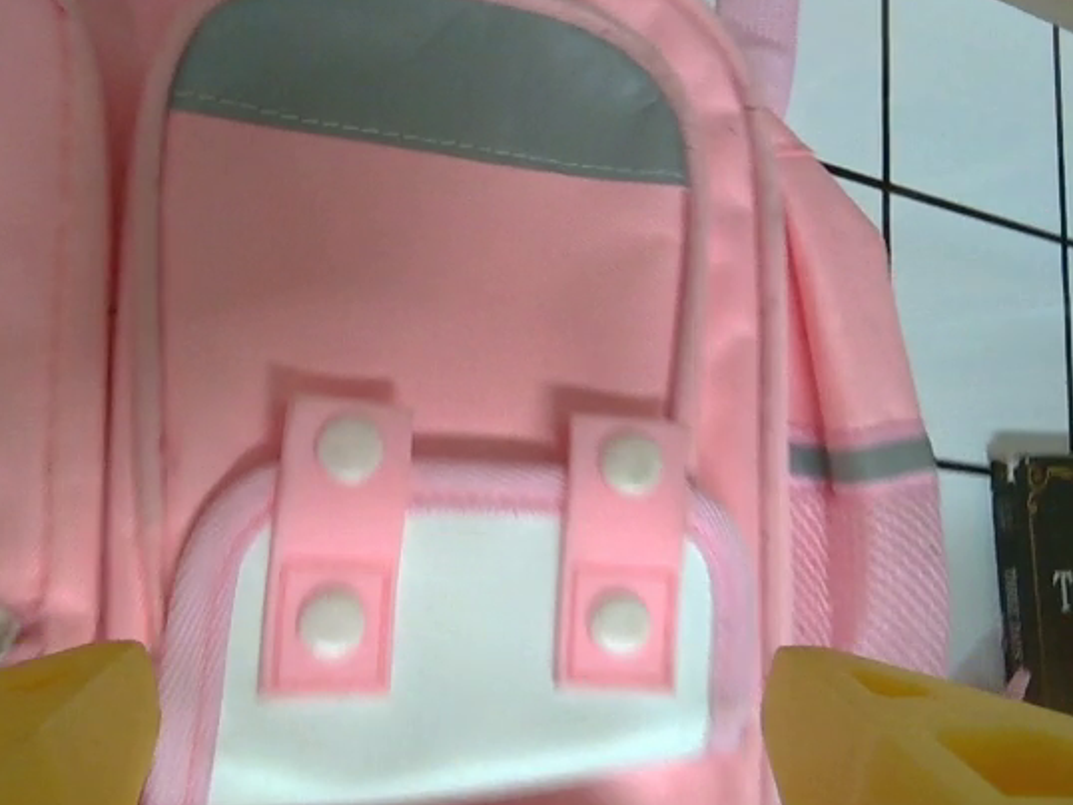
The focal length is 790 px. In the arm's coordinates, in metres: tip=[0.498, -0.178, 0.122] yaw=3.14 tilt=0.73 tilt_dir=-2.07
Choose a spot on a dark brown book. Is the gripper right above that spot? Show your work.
Dark brown book: pixel (1042, 493)
Where the gripper would land: (337, 623)
Error right in the picture: about 0.274 m
Error up in the picture: about 0.028 m
Picture right, in the arm's axes = (cos(yaw), sin(yaw)) = (cos(3.14), sin(3.14)) = (-1.000, 0.002)
Picture up, in the arm's axes = (-sin(yaw), cos(yaw)) = (-0.002, -1.000)
Move = error right * picture right + error up * picture up = 0.274 * (-1.000, 0.002) + 0.028 * (-0.002, -1.000) = (-0.274, -0.027) m
New position = tip + move = (0.498, -0.178) + (-0.274, -0.027) = (0.224, -0.205) m
Distance to move = sqrt((-0.274)^2 + (-0.027)^2) = 0.275 m
Lined up (within 0.02 m)? 0.275 >= 0.02, so no
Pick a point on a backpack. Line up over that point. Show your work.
Backpack: pixel (483, 417)
Where the gripper would land: (337, 623)
Error right in the picture: about 0.029 m
Error up in the picture: about 0.040 m
Picture right, in the arm's axes = (cos(yaw), sin(yaw)) = (cos(3.14), sin(3.14)) = (-1.000, 0.002)
Picture up, in the arm's axes = (-sin(yaw), cos(yaw)) = (-0.002, -1.000)
Move = error right * picture right + error up * picture up = 0.029 * (-1.000, 0.002) + 0.040 * (-0.002, -1.000) = (-0.029, -0.040) m
New position = tip + move = (0.498, -0.178) + (-0.029, -0.040) = (0.469, -0.218) m
Distance to move = sqrt((-0.029)^2 + (-0.040)^2) = 0.049 m
Already lined up (within 0.02 m)? 0.049 >= 0.02, so no
